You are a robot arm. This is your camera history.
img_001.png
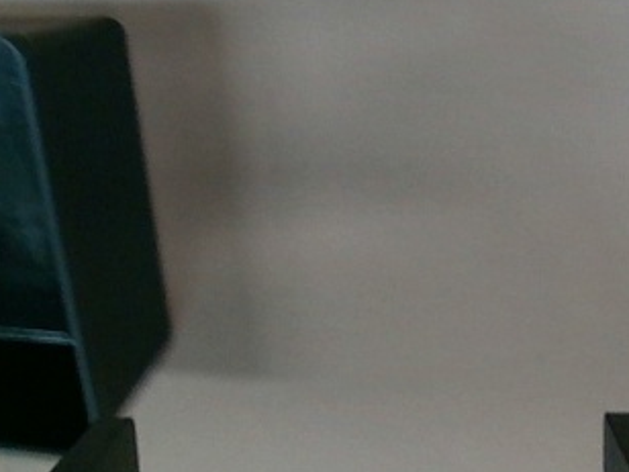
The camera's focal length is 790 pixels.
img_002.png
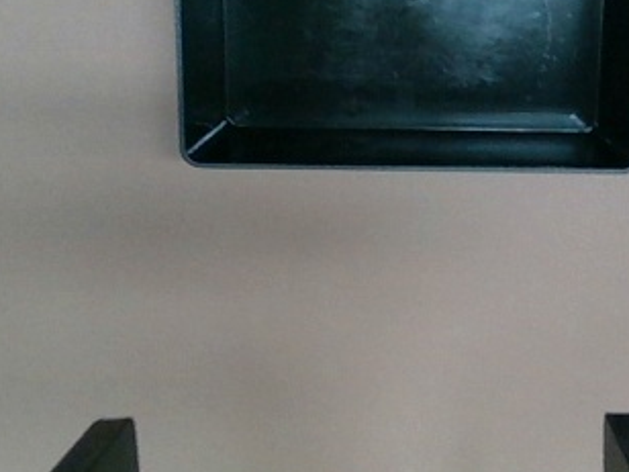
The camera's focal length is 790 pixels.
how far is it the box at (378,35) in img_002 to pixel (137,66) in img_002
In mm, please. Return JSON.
{"estimate_mm": 196}
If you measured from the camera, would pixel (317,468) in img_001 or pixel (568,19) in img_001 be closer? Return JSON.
{"estimate": "pixel (568,19) in img_001"}
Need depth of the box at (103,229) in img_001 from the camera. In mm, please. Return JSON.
{"estimate_mm": 450}
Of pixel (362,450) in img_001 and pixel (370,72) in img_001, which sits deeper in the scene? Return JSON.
{"estimate": "pixel (362,450) in img_001"}
